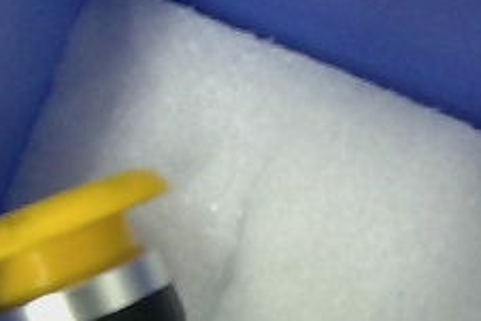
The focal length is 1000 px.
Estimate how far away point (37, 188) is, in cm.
19.1
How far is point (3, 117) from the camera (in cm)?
17.2
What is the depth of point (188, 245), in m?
0.192
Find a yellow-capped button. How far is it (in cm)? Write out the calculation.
Pixel: (67, 239)
Opposite edges: (31, 204), (63, 285)
Size in the image = √((63 - 31)² + (285 - 204)²) = 87 px
Physical size ≈ 1.3 cm
Depth = focal length · physical size / size in the image = 1000 · 1.3 / 87 = 14.9 cm
